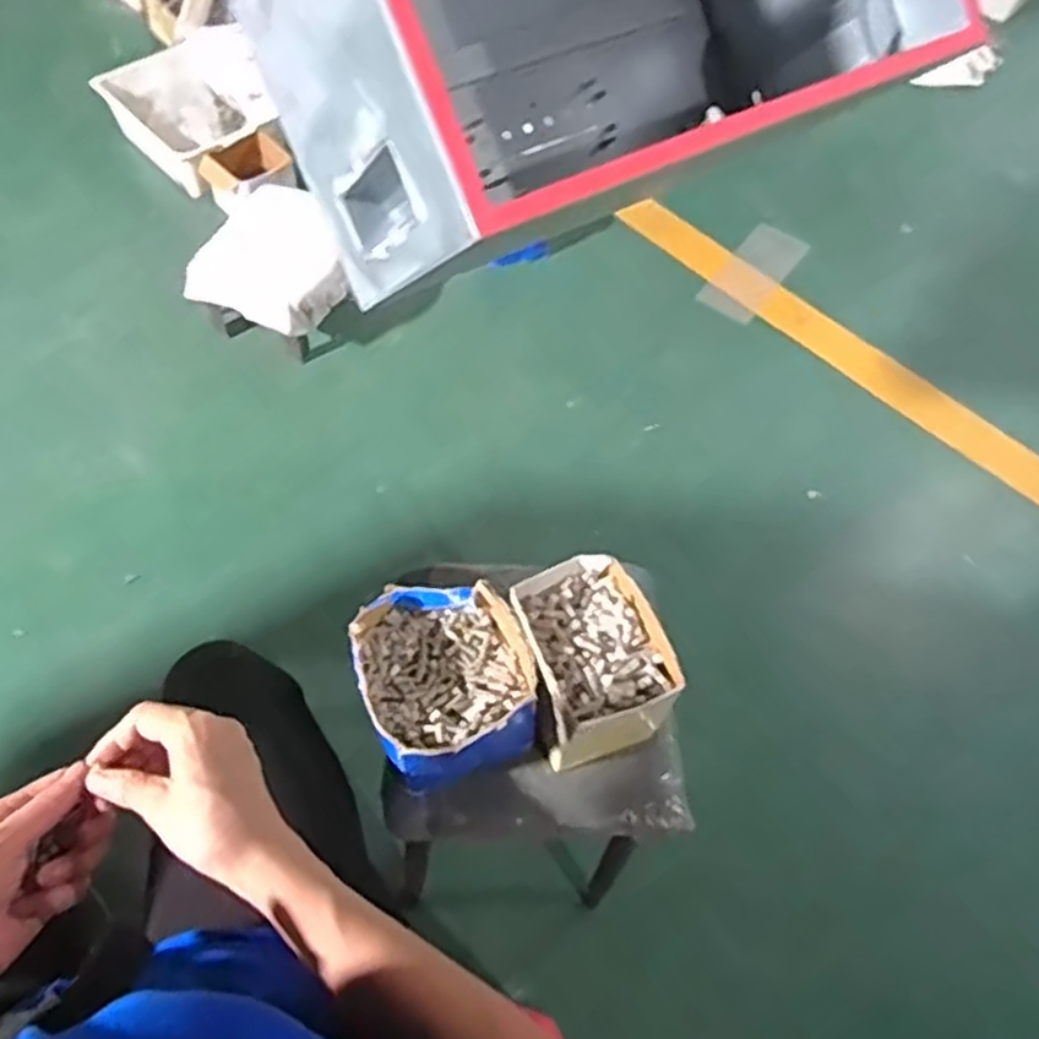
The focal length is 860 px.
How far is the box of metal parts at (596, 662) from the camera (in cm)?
77.9
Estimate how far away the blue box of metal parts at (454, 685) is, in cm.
77.4
